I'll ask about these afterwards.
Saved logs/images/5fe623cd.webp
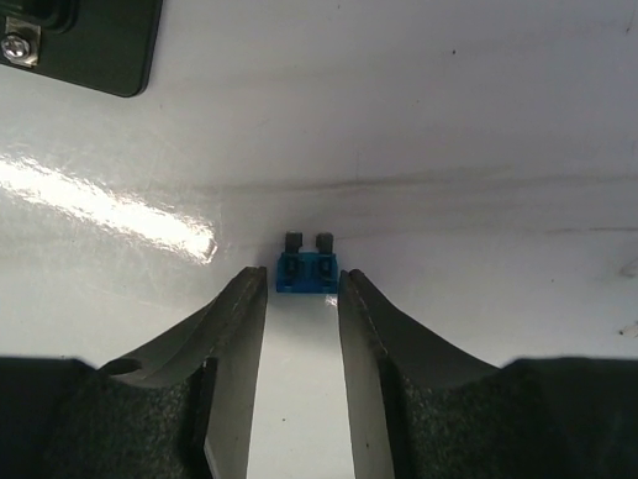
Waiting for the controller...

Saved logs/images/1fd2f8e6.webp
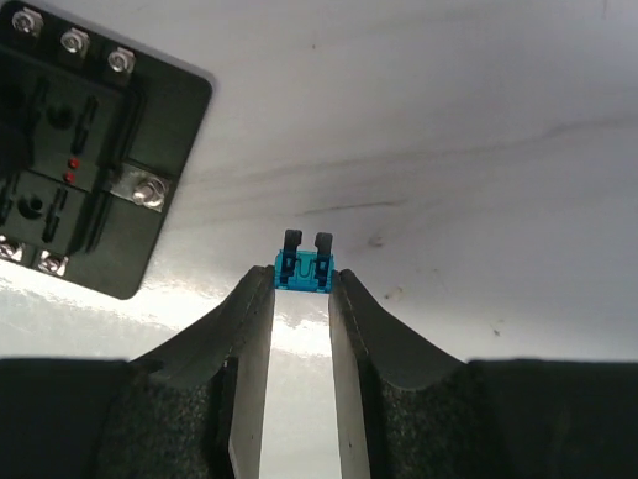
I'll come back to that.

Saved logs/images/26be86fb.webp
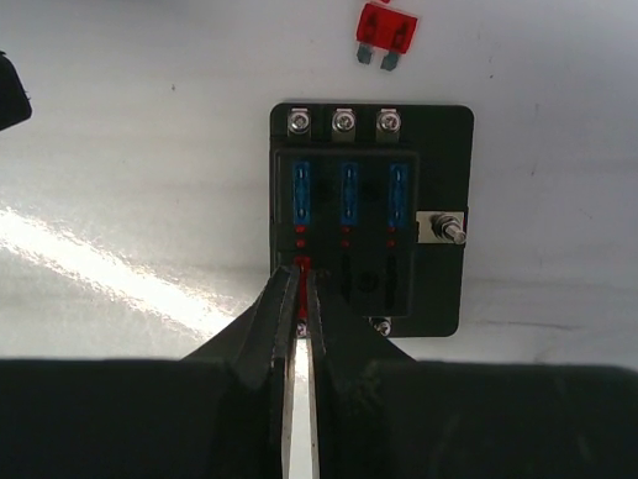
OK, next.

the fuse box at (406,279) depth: 16 cm.
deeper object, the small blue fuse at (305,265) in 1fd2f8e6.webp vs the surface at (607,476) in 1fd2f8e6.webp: The small blue fuse at (305,265) in 1fd2f8e6.webp.
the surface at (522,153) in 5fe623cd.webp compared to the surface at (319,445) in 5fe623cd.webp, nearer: The surface at (522,153) in 5fe623cd.webp.
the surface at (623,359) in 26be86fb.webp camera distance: 20 cm.
